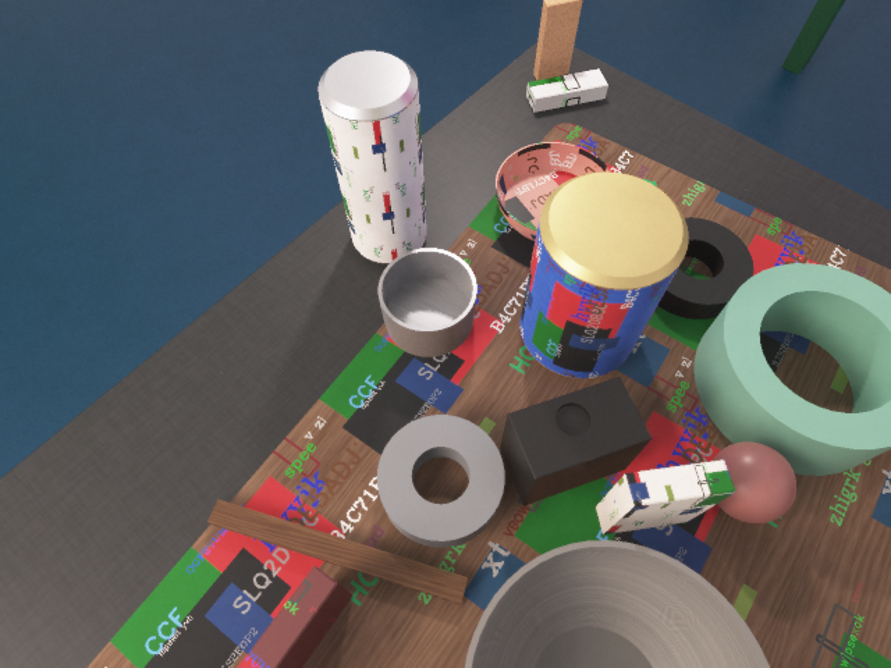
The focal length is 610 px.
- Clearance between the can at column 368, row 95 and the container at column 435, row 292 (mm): 17
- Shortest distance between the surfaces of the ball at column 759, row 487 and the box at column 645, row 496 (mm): 11
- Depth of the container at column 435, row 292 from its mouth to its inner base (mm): 29
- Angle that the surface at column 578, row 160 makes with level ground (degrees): 72
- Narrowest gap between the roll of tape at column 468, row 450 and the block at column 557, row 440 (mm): 5
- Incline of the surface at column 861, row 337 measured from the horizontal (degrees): 90
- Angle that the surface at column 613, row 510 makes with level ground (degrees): 90
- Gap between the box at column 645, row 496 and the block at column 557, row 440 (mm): 14
